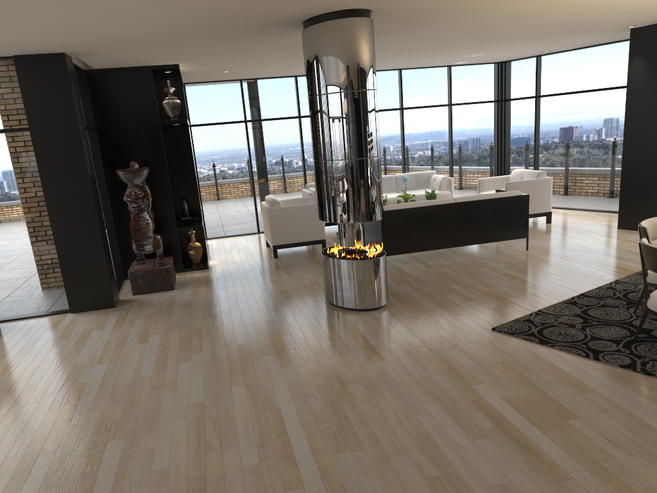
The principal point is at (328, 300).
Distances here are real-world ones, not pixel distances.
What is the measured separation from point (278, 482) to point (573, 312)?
3.34m

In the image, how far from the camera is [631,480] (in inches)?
109

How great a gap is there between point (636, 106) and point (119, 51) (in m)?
6.72

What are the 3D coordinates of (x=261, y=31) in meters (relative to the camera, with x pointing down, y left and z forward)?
(-2.63, 0.65, 5.53)

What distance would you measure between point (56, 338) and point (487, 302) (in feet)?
14.1

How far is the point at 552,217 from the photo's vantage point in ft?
32.2

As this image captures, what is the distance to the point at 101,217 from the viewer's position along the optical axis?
650 cm

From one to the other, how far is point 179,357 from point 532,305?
3.31 meters

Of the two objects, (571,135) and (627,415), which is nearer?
(627,415)

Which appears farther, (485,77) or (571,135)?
(485,77)

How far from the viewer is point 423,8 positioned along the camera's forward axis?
16.8ft

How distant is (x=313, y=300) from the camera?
20.3ft

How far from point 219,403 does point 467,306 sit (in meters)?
2.74

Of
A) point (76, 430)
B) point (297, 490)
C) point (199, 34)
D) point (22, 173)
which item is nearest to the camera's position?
point (297, 490)

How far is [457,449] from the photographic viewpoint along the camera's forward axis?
10.4ft

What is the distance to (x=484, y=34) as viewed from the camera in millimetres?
7038

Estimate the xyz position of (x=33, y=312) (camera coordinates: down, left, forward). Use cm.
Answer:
(14, 338, 648)

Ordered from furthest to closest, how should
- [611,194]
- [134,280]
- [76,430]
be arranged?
1. [611,194]
2. [134,280]
3. [76,430]

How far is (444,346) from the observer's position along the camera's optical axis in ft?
15.1

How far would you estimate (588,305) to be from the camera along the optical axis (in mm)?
5229

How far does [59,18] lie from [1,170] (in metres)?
2.37

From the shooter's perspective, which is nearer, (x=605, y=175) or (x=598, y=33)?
(x=598, y=33)

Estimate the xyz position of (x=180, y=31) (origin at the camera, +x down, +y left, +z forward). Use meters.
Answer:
(-2.48, 1.36, 5.21)
